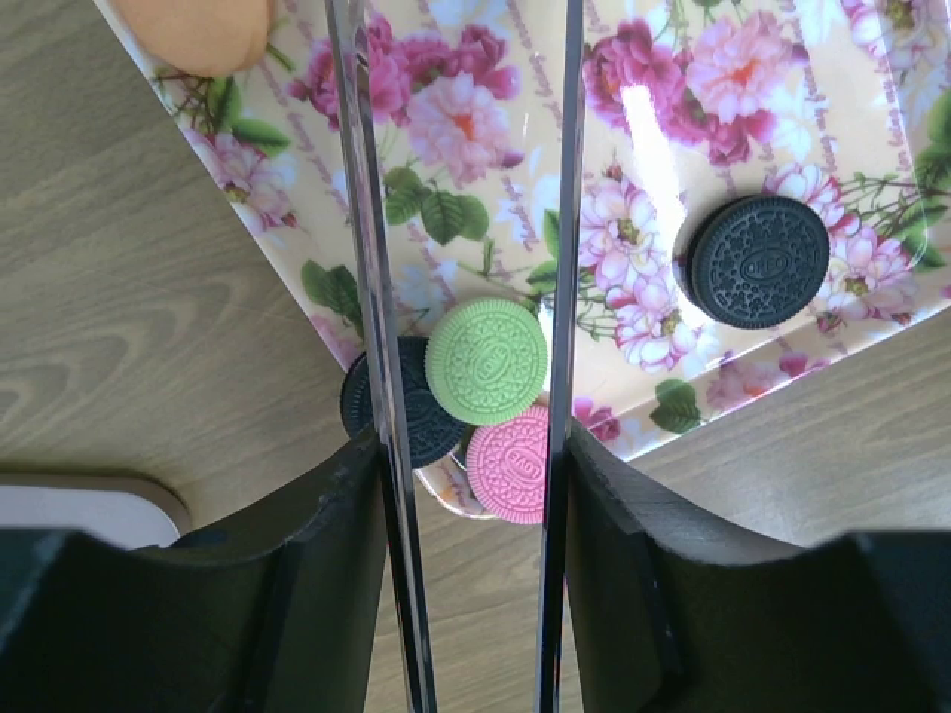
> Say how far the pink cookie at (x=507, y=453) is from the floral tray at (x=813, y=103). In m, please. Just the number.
0.157
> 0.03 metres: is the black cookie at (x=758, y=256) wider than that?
Yes.
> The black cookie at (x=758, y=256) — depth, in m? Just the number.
0.191
